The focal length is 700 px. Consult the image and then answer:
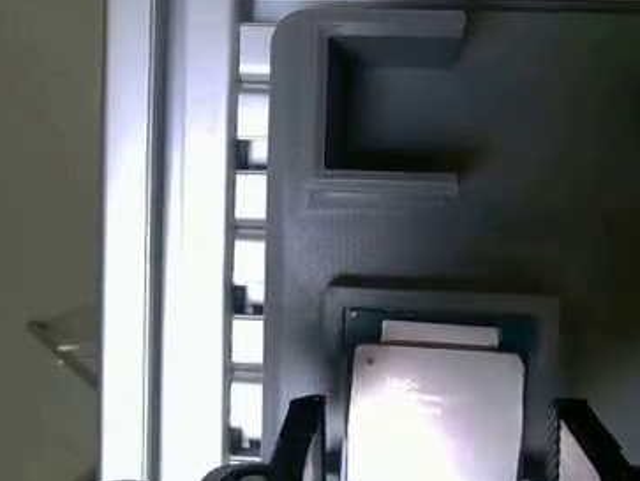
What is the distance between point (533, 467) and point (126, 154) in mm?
136

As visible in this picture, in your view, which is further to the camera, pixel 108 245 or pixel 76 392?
pixel 76 392

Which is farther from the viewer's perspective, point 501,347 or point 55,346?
point 55,346

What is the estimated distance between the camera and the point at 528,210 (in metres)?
0.18

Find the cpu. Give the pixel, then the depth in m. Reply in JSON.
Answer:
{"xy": [436, 421], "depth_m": 0.167}

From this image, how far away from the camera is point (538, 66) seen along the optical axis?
0.17 meters

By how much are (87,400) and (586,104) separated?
1.03m

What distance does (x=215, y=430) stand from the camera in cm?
19.7

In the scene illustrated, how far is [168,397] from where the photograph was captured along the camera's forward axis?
0.653 feet

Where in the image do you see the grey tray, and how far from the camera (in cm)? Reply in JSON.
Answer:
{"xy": [626, 244], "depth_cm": 17.3}

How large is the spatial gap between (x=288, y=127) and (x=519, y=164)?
6.0 centimetres

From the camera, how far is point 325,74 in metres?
0.14

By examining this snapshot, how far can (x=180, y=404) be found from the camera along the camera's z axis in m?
0.20

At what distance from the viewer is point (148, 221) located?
194 millimetres

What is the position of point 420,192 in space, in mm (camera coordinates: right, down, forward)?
(22, -10, 147)

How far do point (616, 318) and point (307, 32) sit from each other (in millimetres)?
106

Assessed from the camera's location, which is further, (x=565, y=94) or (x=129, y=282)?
(x=129, y=282)

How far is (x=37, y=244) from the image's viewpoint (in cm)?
106.8

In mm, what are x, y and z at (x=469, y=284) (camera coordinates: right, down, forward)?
(39, 11, 179)
